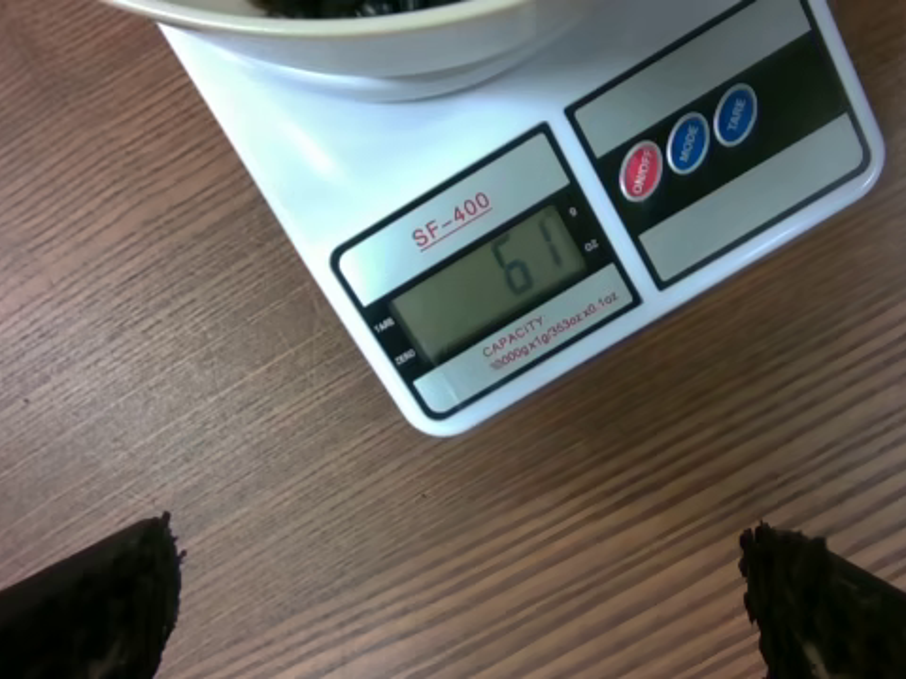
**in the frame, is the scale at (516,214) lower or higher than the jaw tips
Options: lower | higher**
higher

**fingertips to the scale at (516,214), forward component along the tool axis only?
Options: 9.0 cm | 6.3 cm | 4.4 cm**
9.0 cm

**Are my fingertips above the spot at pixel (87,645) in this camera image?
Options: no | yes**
yes

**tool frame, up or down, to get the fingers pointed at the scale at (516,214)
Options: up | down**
up

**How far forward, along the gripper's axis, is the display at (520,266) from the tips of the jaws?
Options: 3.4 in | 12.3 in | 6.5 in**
3.4 in

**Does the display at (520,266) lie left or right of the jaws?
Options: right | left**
right

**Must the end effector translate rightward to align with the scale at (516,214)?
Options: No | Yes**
Yes

